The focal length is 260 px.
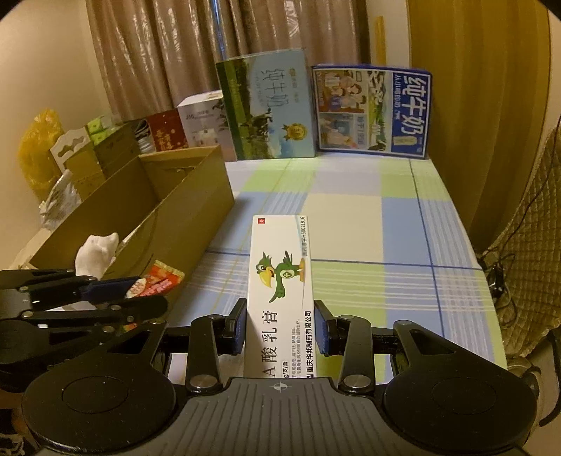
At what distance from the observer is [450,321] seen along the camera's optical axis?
271 millimetres

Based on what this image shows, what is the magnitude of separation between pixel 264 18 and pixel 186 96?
0.711 m

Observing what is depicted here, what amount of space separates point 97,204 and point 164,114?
0.345 meters

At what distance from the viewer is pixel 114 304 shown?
0.476ft

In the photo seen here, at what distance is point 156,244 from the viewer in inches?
12.11

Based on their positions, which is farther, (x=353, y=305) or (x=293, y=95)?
(x=293, y=95)

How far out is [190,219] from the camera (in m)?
0.376

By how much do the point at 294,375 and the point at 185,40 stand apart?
1.772 meters

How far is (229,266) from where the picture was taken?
15.75 inches

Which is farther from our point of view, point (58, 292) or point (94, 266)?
point (94, 266)

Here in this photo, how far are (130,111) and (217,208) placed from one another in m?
1.801

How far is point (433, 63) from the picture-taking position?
0.469 meters

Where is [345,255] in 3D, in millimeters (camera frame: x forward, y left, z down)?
(383, -99, 20)

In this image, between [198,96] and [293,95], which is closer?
[293,95]

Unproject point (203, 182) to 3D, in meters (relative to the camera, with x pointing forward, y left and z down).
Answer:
(0.399, 0.121, -0.095)

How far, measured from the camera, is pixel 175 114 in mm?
609

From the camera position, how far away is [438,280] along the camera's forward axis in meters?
0.320

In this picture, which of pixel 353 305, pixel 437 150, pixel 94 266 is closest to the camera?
pixel 353 305

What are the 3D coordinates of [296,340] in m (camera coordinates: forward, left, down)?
(0.122, -0.008, 0.047)

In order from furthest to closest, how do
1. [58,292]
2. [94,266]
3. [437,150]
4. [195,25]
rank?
[195,25]
[437,150]
[94,266]
[58,292]

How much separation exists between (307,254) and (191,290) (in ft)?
0.900

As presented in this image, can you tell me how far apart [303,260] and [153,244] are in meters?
0.228

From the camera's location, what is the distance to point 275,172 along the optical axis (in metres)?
0.599
